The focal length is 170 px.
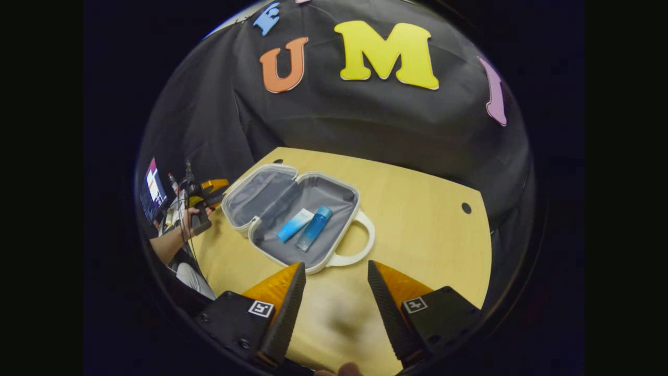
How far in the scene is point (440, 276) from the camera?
0.345 meters

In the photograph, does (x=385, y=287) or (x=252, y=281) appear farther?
(x=252, y=281)

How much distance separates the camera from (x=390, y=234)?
1.529 ft

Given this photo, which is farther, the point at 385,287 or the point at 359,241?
the point at 359,241

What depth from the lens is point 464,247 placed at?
0.382 m

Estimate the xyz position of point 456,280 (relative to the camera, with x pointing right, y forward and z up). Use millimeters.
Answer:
(338, 323, -233)

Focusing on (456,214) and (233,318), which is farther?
(456,214)

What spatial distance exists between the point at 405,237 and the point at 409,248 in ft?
0.129

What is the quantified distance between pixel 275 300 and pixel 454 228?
551 mm

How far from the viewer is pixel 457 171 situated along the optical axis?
0.599 m

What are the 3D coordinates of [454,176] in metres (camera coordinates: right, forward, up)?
(0.563, 0.628, 0.144)

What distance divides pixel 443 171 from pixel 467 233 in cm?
36.4

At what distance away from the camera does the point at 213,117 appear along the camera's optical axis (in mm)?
583

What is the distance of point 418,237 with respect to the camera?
0.442m

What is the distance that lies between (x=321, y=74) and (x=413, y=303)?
76.1 cm

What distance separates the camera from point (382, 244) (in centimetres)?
44.7

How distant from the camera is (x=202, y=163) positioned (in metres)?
0.774

